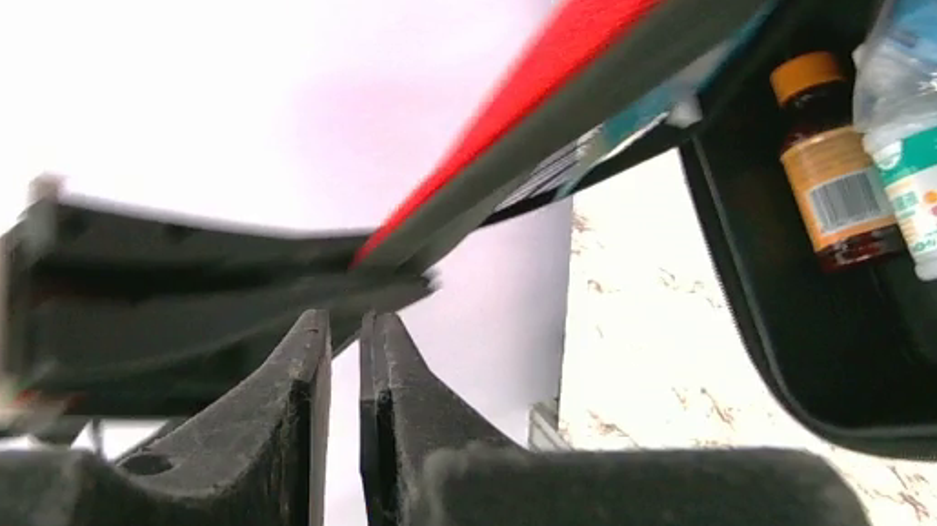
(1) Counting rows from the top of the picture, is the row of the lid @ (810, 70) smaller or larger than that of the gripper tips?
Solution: Smaller
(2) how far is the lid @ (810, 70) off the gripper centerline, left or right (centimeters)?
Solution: Right 20.8 cm
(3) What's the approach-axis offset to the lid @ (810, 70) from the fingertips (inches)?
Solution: 7.2 in
